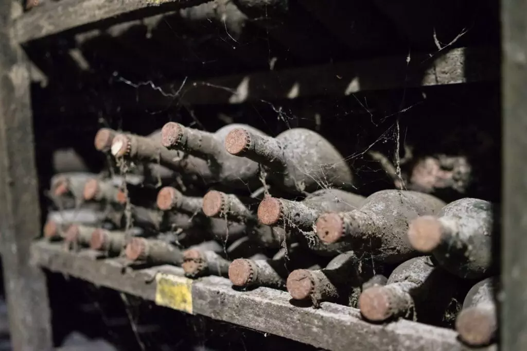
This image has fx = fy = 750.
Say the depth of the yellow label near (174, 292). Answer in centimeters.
Roughly 82.3 centimeters from the viewpoint.

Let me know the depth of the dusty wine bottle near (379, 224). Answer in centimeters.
68.4 centimeters or so.

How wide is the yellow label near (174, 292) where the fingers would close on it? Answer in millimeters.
Around 51 millimeters across.

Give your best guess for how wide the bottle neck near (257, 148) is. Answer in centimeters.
About 2.5 centimeters.

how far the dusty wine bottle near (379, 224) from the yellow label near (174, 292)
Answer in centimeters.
Roughly 25.9 centimeters in a straight line.

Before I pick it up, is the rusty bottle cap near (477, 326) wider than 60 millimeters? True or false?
false

